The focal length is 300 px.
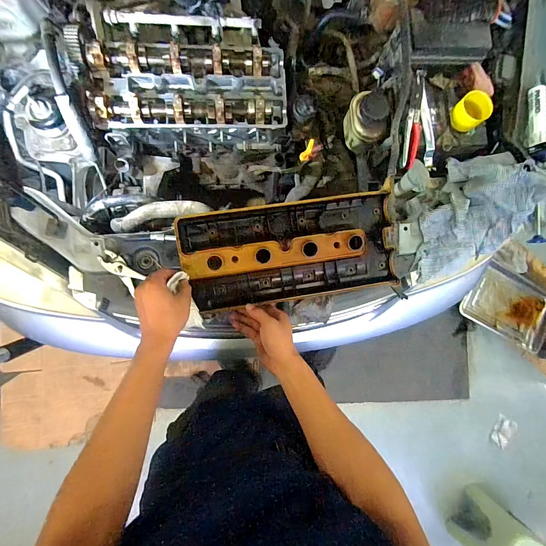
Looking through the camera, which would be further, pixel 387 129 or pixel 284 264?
pixel 387 129

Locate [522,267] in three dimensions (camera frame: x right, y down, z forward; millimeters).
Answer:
(1315, -30, 1589)

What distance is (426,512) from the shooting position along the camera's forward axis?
1.467 meters

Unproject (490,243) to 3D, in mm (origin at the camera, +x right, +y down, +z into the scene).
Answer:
(516, -71, 717)

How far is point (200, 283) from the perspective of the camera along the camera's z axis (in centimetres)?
61.2

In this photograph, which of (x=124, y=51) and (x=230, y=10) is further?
(x=230, y=10)

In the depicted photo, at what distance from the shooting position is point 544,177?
598 mm

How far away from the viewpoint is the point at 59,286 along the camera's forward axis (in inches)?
25.54

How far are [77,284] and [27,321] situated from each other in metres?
0.252

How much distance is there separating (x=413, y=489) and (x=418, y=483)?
0.137 ft

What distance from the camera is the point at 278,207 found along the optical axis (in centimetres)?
62.1

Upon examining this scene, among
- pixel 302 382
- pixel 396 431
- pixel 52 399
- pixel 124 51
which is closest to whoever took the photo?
pixel 302 382

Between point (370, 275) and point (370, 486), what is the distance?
392mm

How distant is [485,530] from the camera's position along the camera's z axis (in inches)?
53.14

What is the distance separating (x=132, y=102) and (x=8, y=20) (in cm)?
36.8

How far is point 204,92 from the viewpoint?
723 mm

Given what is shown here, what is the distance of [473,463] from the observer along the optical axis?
4.750ft

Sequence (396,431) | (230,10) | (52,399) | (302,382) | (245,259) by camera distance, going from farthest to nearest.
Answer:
1. (396,431)
2. (52,399)
3. (230,10)
4. (245,259)
5. (302,382)

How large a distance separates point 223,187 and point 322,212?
23.27 inches

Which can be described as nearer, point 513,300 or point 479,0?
point 479,0

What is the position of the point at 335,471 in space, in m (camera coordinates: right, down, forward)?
(0.089, 0.283, 0.429)

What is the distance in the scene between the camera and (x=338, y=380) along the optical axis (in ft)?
4.854

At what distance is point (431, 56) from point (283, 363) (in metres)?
0.774
